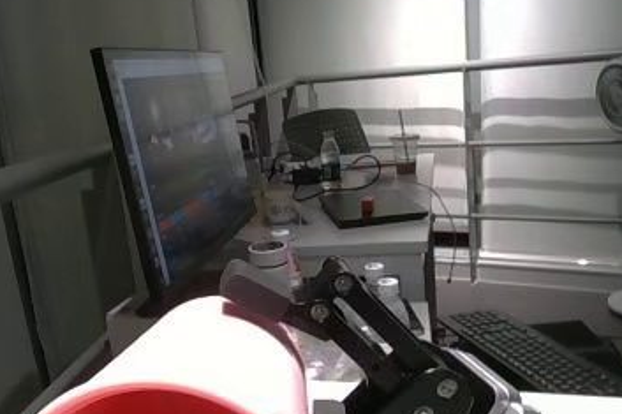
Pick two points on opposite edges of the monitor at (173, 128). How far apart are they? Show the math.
Physical span ~ 34.9 cm
Endpoints: (156, 50), (204, 262)
Span in the image = sqrt((204 - 156)**2 + (262 - 50)**2) = 217 px
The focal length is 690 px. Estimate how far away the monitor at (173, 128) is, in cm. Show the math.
Depth = focal length * physical span / span in the image = 690 * 34.9 / 217 = 111.0 cm
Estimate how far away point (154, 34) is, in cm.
200.4
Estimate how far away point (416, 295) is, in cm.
141.2
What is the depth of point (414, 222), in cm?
155.1
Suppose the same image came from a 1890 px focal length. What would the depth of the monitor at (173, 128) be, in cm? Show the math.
Depth = focal length * physical span / span in the image = 1890 * 34.9 / 217 = 304.0 cm
